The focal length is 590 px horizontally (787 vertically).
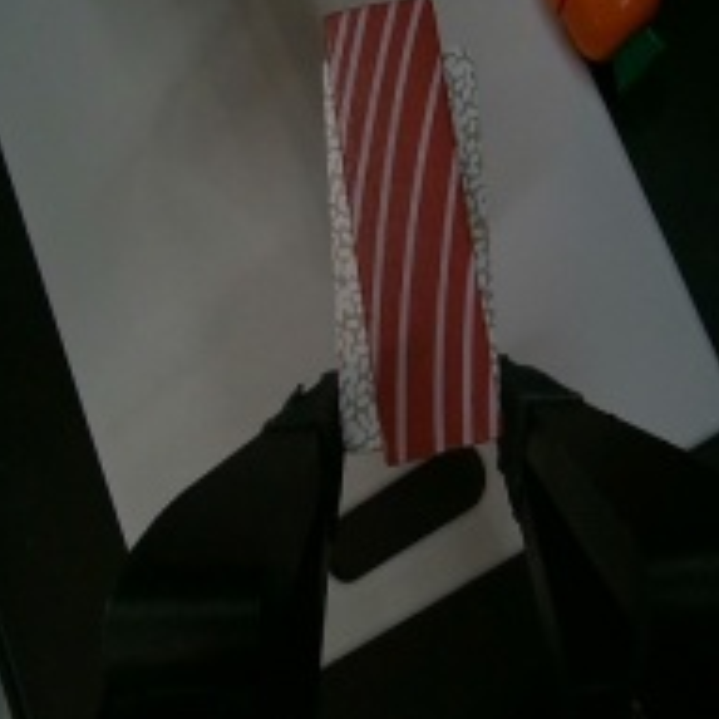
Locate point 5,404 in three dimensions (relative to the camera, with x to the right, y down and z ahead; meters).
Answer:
(-0.191, 0.018, 0.326)

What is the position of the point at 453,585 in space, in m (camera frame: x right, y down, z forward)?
(0.038, 0.069, 0.242)

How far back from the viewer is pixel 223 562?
7.7cm

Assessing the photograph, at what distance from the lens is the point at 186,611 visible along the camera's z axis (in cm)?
7.3

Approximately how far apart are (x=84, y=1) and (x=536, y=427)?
31.9cm

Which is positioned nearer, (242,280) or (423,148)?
(423,148)

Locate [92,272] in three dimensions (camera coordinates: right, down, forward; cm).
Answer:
(-13.8, -3.4, 31.0)

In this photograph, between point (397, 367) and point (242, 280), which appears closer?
point (397, 367)

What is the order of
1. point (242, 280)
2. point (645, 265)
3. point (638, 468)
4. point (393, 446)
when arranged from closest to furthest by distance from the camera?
point (638, 468) < point (393, 446) < point (645, 265) < point (242, 280)

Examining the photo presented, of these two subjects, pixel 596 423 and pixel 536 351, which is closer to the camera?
pixel 596 423

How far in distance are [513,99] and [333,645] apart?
0.626 ft

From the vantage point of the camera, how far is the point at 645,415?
0.726ft

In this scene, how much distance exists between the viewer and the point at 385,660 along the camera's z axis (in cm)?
25.1

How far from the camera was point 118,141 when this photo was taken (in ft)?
1.01

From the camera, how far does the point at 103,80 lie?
31.3cm

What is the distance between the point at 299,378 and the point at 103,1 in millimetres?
192

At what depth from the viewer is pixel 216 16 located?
29.2 centimetres

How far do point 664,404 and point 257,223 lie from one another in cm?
18.5

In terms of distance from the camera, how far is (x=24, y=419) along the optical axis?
32.2cm

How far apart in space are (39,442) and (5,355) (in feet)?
0.14

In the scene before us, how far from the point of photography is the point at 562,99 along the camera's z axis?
23.6cm

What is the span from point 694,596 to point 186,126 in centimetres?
28.0

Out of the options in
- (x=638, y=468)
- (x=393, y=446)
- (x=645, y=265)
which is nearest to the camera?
(x=638, y=468)
